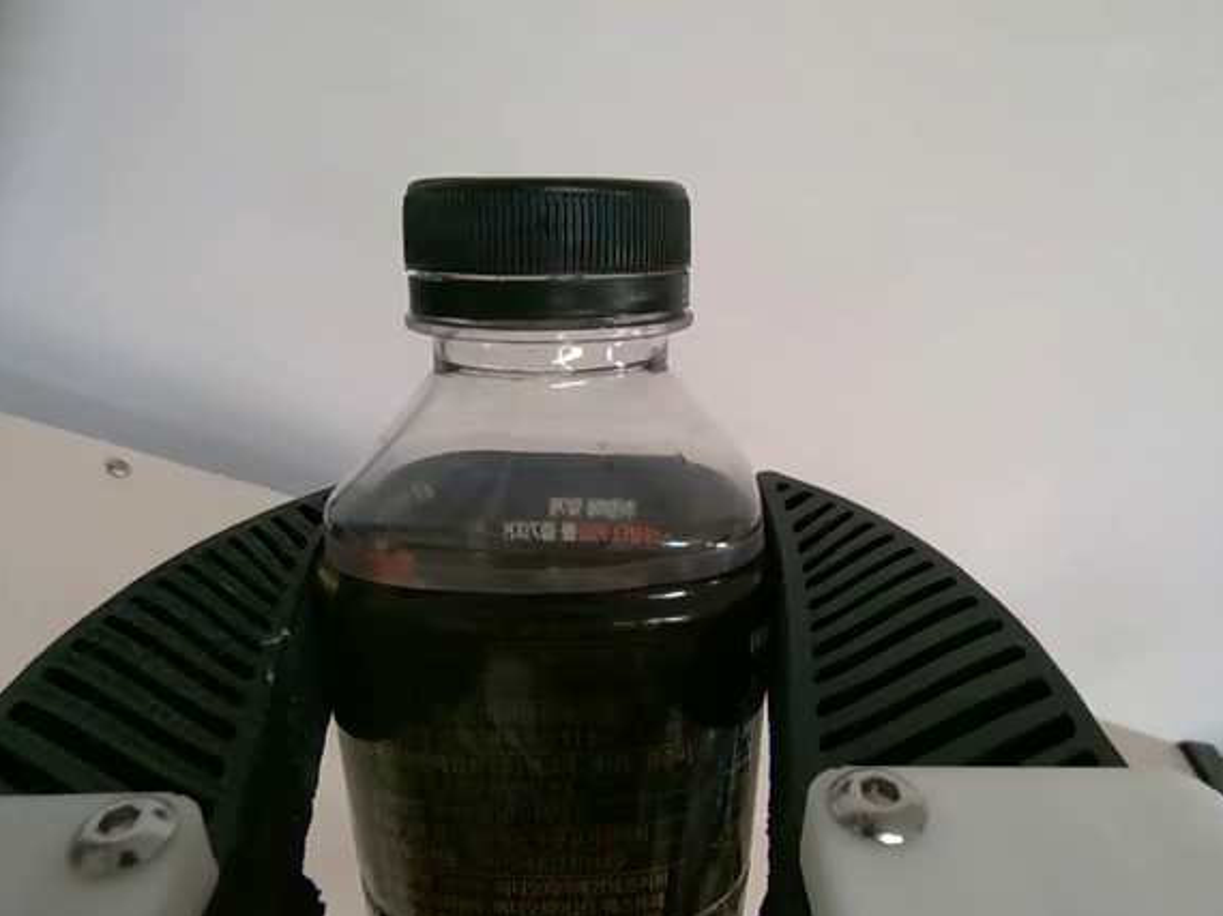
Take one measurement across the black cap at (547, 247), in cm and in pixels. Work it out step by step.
Real size ≈ 1.6 cm
Endpoints: (547, 179), (547, 320)
Size in pixels = 320 - 179 = 141 px
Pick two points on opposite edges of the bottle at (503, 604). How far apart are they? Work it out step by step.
Real size ≈ 5.4 cm
Endpoints: (322, 604), (762, 604)
Size in pixels = 762 - 322 = 440 px
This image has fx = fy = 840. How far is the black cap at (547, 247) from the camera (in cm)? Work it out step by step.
Distance = focal length · real size / size in pixels = 840 · 1.6 / 141 = 9.5 cm
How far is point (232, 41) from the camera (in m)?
0.422
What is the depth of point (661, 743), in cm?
9.9
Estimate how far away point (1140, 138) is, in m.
0.494
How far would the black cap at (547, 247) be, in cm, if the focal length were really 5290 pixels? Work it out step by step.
Distance = focal length · real size / size in pixels = 5290 · 1.6 / 141 = 60.0 cm
